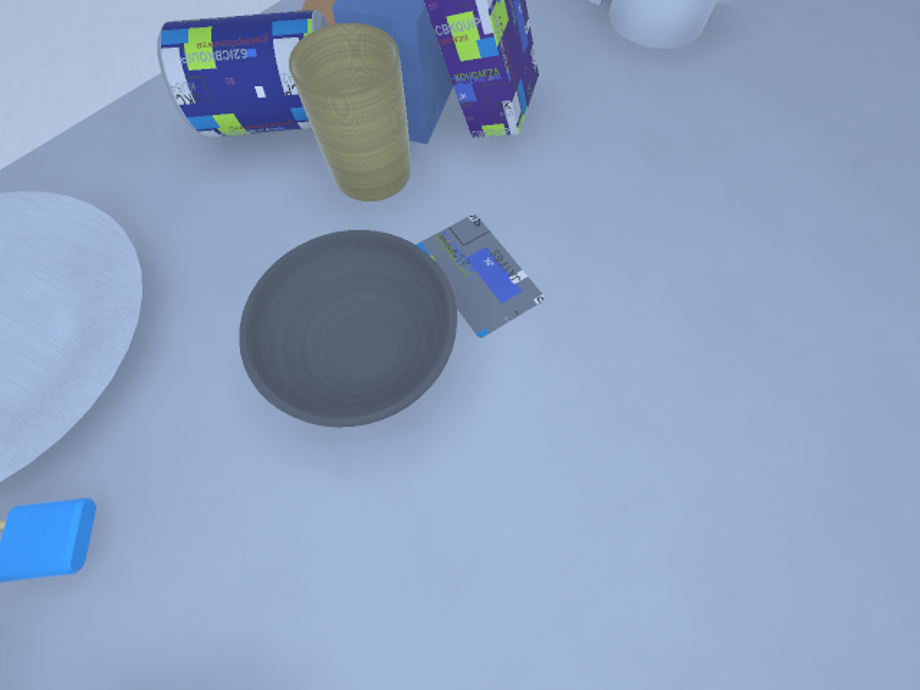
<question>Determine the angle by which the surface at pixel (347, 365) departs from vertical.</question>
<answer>90°</answer>
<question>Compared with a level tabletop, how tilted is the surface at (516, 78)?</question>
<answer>71°</answer>
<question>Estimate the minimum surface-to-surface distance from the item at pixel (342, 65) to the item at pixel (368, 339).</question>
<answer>5 cm</answer>
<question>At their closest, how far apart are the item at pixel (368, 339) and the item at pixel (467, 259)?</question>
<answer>2 cm</answer>
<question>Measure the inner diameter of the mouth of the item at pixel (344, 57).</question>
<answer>6 cm</answer>
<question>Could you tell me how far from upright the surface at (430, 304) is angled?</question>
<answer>44°</answer>
